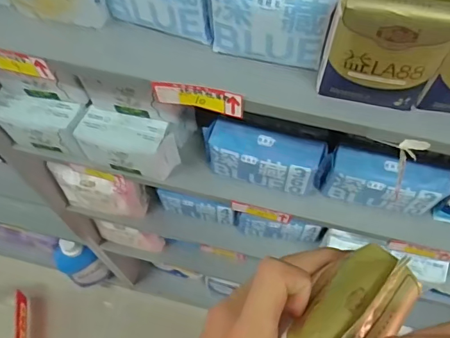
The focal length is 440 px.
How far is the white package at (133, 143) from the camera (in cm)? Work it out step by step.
Endpoints: (73, 132), (181, 161)
True size ≈ 15.8 cm
Size in the image = √((181 − 73)² + (161 − 132)²) = 112 px
Depth = focal length × true size ÷ size in the image = 440 × 15.8 ÷ 112 = 62.1 cm
